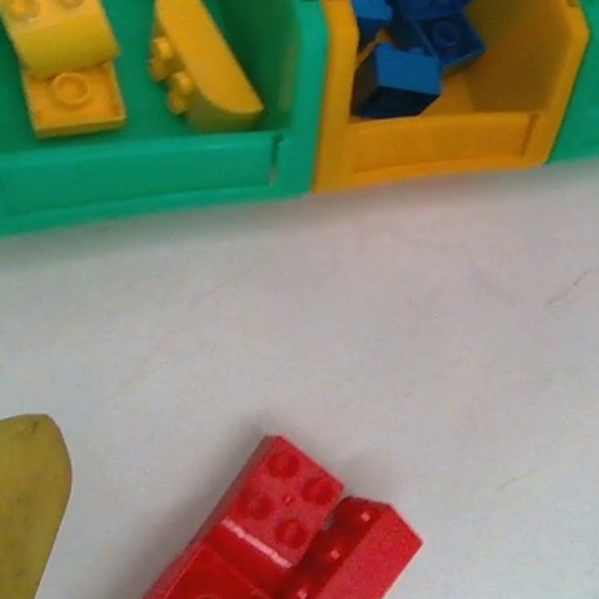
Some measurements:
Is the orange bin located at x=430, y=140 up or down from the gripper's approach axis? Down
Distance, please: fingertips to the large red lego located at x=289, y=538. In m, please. 0.154 m
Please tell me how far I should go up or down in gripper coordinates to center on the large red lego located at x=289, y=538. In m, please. Down: 0.127 m
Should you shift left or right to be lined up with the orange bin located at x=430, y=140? Right
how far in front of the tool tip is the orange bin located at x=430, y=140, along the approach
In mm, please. 187 mm
